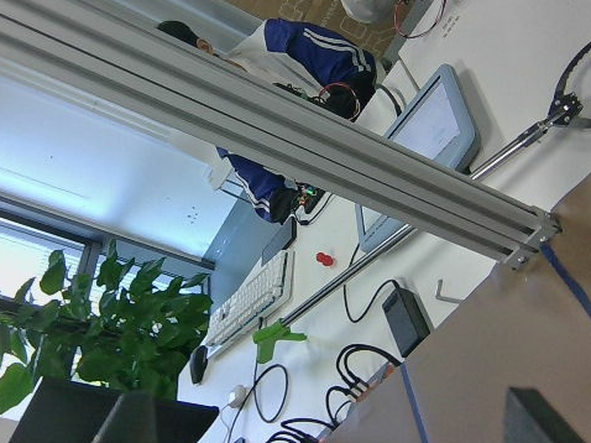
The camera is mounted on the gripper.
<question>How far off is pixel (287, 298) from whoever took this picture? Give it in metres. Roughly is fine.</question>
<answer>The camera is 1.26 metres from pixel (287, 298).</answer>
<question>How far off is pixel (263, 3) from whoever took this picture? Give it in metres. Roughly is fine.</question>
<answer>The camera is 2.78 metres from pixel (263, 3).</answer>
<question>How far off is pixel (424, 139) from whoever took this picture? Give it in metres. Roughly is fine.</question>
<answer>The camera is 0.94 metres from pixel (424, 139).</answer>
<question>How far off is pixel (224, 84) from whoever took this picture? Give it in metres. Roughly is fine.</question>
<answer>The camera is 0.45 metres from pixel (224, 84).</answer>
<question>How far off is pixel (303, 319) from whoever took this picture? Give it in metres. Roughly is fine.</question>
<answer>The camera is 1.18 metres from pixel (303, 319).</answer>
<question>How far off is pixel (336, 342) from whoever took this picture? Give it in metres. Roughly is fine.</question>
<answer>The camera is 1.03 metres from pixel (336, 342).</answer>
